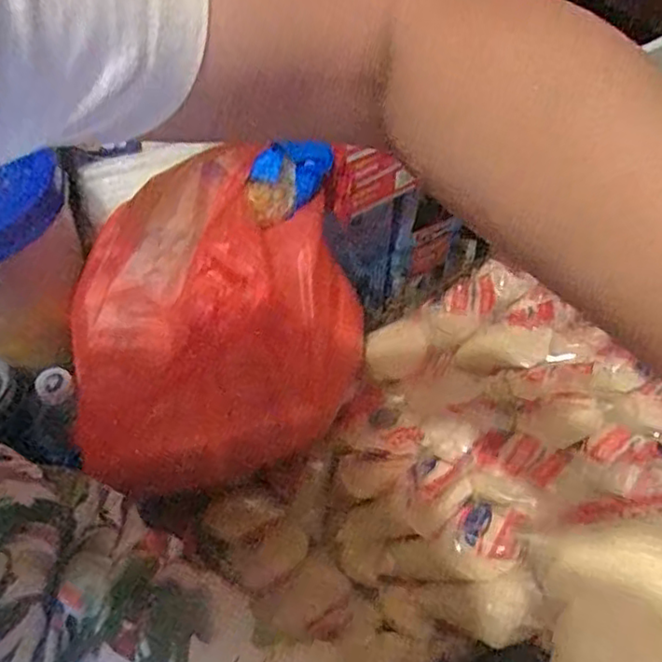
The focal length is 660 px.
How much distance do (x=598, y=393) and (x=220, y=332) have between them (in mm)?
358

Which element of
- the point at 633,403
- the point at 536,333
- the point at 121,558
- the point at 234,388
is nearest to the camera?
the point at 121,558

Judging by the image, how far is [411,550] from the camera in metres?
0.572

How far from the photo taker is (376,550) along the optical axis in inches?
23.21

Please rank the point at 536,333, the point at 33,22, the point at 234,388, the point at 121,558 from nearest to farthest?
the point at 33,22 < the point at 121,558 < the point at 234,388 < the point at 536,333

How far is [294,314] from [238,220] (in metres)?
0.108

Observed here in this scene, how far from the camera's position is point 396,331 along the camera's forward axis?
715 mm

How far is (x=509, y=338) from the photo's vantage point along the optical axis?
0.687 meters

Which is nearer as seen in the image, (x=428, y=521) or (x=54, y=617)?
(x=54, y=617)

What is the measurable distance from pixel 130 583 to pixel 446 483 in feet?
0.986

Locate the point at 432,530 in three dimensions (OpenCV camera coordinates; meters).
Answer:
(0.087, 0.171, 0.564)

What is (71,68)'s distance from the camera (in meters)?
0.182

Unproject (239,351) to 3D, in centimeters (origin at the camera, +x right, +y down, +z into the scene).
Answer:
(-7.8, 1.7, 55.8)

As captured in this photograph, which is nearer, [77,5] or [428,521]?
[77,5]

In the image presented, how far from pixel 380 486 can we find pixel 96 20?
1.592ft

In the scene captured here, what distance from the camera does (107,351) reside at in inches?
22.81

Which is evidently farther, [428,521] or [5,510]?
[428,521]

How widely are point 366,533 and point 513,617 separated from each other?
144 mm

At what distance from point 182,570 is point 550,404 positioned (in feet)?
1.262

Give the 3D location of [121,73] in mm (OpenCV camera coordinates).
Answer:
(-59, -73, 186)

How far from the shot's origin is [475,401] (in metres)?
0.642

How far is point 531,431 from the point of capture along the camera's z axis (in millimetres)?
603

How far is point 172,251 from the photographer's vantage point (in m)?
0.595
